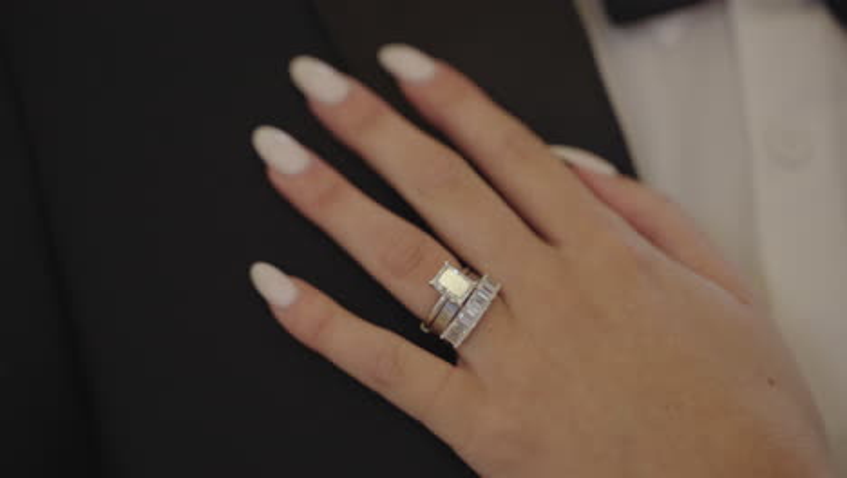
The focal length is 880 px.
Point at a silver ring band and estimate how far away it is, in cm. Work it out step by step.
Location: (471, 312)
Edges: (451, 344), (493, 281)
Apparent size = √((493 − 451)² + (344 − 281)²) = 76 px
Real size ≈ 1.9 cm
Distance from the camera = focal length × real size ÷ apparent size = 880 × 1.9 ÷ 76 = 22.0 cm
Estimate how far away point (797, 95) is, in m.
0.261
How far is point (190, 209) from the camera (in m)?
0.226
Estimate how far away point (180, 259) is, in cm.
22.3
